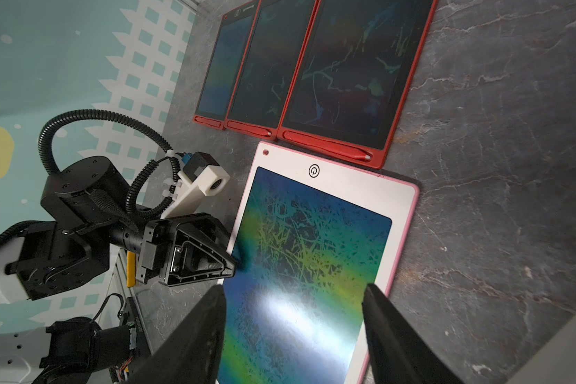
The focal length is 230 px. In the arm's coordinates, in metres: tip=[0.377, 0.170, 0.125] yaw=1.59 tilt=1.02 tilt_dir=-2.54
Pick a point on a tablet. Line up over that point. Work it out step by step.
Tablet: at (373, 18)
Spot straight below the gripper: (395, 283)
Error right in the image ≈ 0.010 m (as if seen from straight overhead; perspective puts the point's pixel left of the landing spot)
Error up in the image ≈ 0.227 m
Image right, in the arm's axes = (cos(yaw), sin(yaw)) = (cos(1.59), sin(1.59)) = (-0.019, 1.000)
Image up, in the arm's axes = (-sin(yaw), cos(yaw)) = (-1.000, -0.019)
Move = error right · image right + error up · image up = 0.010 · (-0.019, 1.000) + 0.227 · (-1.000, -0.019) = (-0.227, 0.006) m
Target = tip + move = (0.377, 0.170) + (-0.227, 0.006) = (0.150, 0.176) m
Distance to move = √((-0.227)² + 0.006²) = 0.227 m
Lined up to begin with (within 0.02 m)? 0.227 ≥ 0.02, so no
